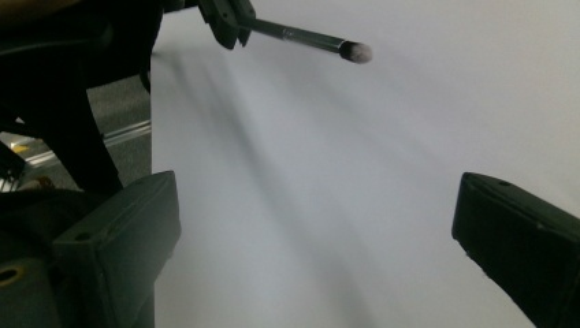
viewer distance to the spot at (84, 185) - 47.5 centimetres
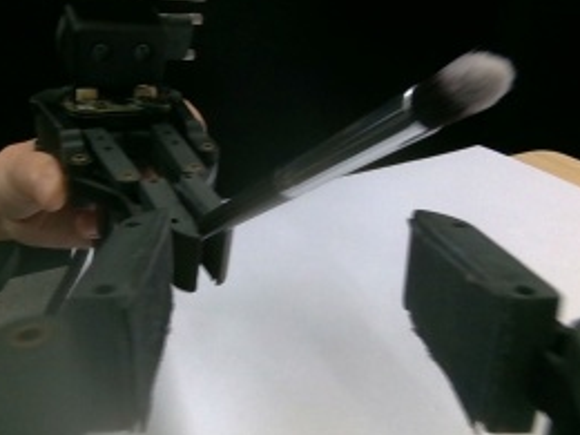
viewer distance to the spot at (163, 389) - 30.3 centimetres
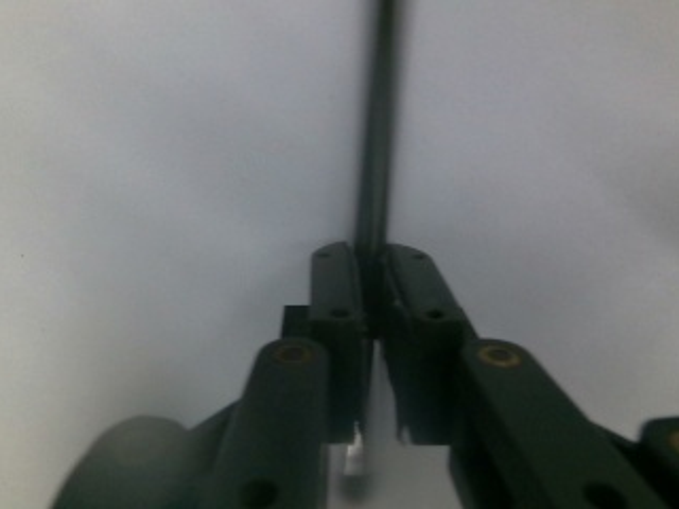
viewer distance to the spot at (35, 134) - 10.3 centimetres
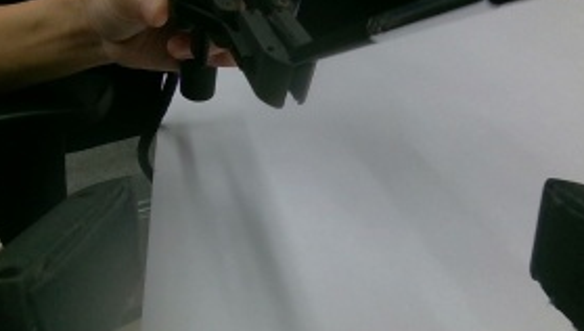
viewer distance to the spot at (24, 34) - 33.3 centimetres
